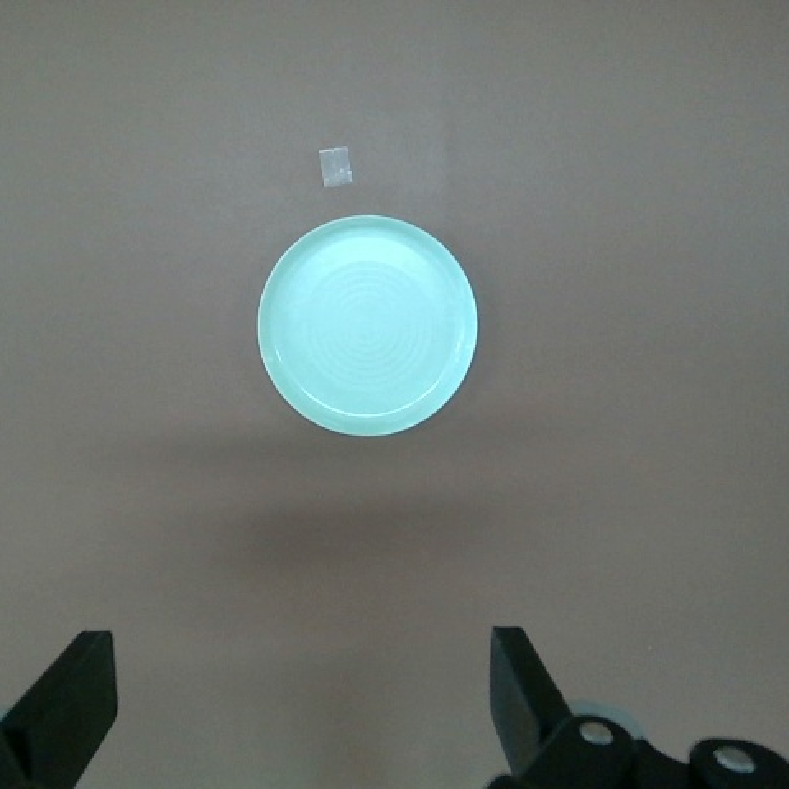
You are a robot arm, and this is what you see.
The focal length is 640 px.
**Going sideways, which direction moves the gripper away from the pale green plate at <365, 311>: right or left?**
left

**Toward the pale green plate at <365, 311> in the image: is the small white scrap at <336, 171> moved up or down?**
down

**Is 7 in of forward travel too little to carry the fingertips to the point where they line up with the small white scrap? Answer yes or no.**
yes

